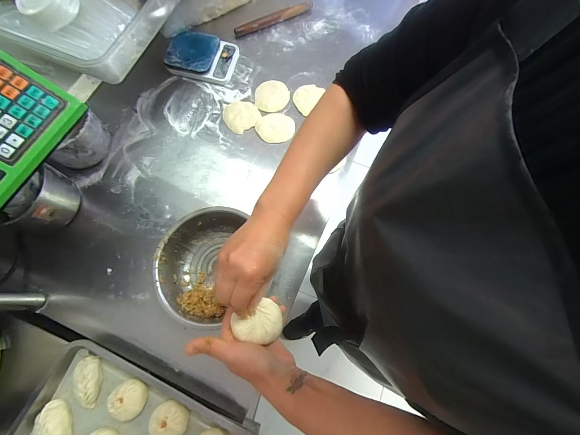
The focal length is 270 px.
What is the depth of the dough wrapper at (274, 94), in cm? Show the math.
Opposite edges: (254, 96), (290, 96)
Actual span ≈ 9.9 cm
Apparent span = 290 - 254 = 36 px
Distance from the camera = focal length · actual span / apparent span = 270 · 9.9 / 36 = 74.2 cm
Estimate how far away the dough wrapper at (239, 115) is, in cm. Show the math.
Opposite edges: (226, 125), (256, 106)
Actual span ≈ 9.6 cm
Apparent span = √((256 - 226)² + (125 - 106)²) = 36 px
Distance from the camera = focal length · actual span / apparent span = 270 · 9.6 / 36 = 72.0 cm
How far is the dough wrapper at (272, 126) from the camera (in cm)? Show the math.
Opposite edges: (254, 128), (295, 128)
Actual span ≈ 10.9 cm
Apparent span = 295 - 254 = 41 px
Distance from the camera = focal length · actual span / apparent span = 270 · 10.9 / 41 = 71.8 cm
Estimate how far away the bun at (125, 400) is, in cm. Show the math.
Opposite edges: (128, 379), (128, 421)
Actual span ≈ 8.1 cm
Apparent span = 421 - 379 = 42 px
Distance from the camera = focal length · actual span / apparent span = 270 · 8.1 / 42 = 52.1 cm
